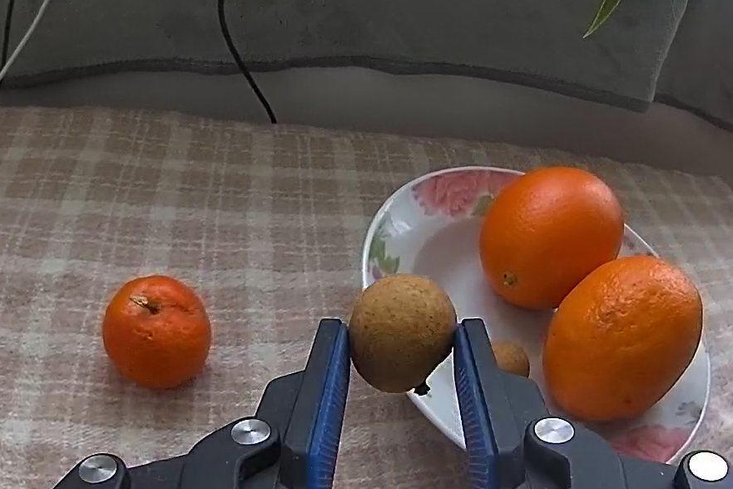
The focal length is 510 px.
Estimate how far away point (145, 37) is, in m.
0.283
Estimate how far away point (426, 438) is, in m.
0.186
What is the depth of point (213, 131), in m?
0.289
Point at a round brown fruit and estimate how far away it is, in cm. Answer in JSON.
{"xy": [403, 331], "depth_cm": 11.3}
